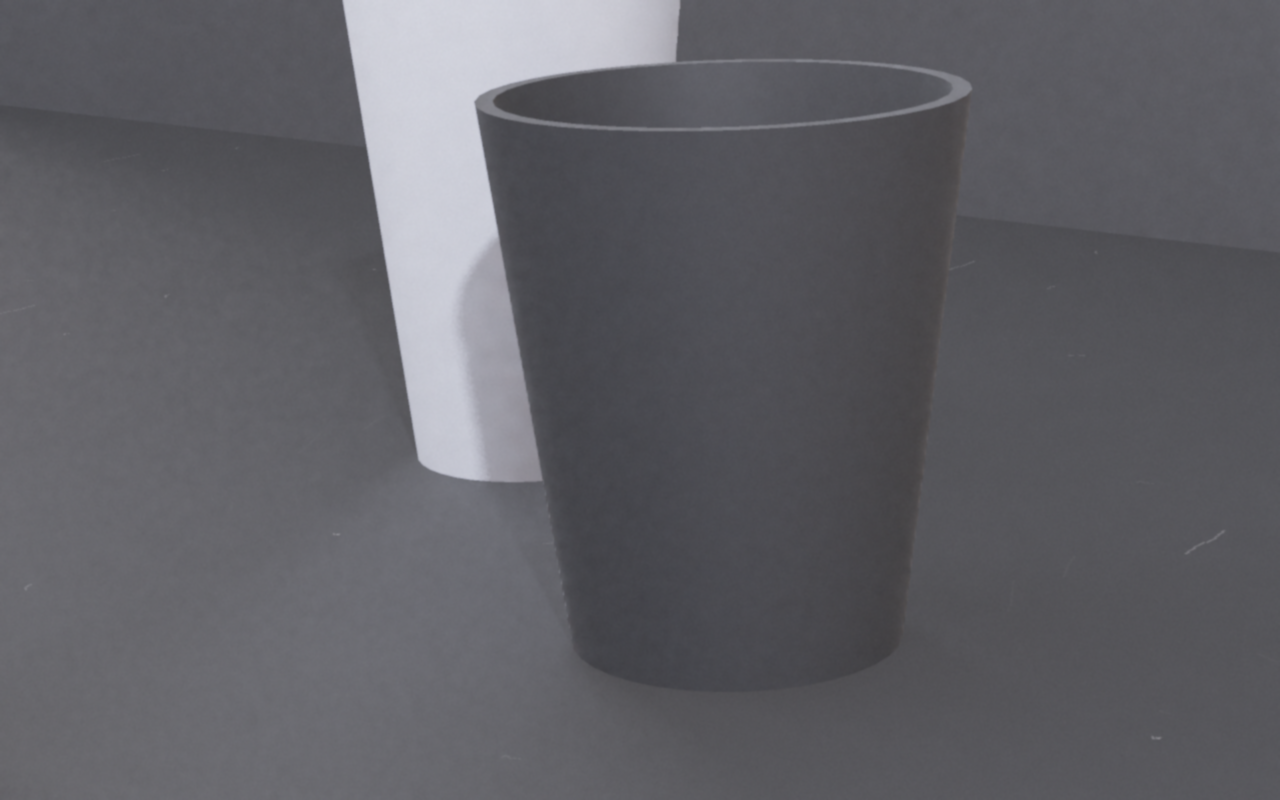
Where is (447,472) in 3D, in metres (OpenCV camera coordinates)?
(-0.040, 0.015, 0.583)

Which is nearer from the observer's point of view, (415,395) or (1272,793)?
(1272,793)

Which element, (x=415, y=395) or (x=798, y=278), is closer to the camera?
(x=798, y=278)

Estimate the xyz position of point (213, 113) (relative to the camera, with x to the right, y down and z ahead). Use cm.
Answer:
(-16.4, -11.0, 106.8)

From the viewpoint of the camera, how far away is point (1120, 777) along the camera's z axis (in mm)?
411

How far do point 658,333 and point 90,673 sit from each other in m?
0.12

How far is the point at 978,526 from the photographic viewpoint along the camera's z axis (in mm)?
535

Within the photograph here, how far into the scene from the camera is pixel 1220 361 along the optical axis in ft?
2.15

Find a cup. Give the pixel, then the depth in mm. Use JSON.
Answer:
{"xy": [730, 351], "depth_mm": 429}

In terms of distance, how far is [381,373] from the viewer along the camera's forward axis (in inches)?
26.50

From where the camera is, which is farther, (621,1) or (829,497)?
(621,1)

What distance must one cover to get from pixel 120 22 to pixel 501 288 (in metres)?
0.57

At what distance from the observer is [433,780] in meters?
0.42

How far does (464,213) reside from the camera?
0.56 meters

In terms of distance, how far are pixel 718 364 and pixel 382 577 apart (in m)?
0.11

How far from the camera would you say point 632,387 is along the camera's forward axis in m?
0.44

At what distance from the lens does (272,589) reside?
0.51 meters
